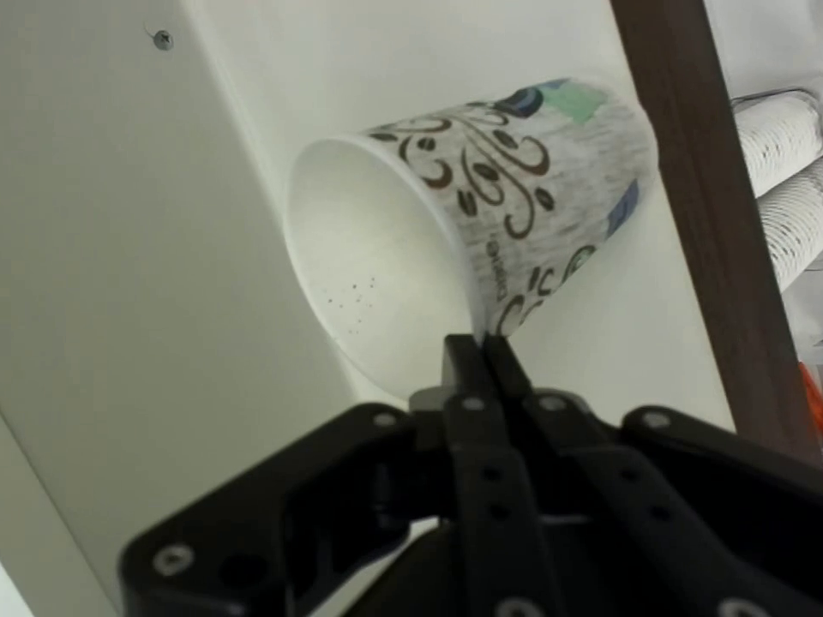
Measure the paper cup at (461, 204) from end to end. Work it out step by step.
Physical size ≈ 12.9 cm
Edge pixels: (312, 306), (620, 97)
Size in pixels = √((620 − 312)² + (306 − 97)²) = 372 px
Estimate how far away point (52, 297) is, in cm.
40.2
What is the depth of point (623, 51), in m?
0.221
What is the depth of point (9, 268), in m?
0.388
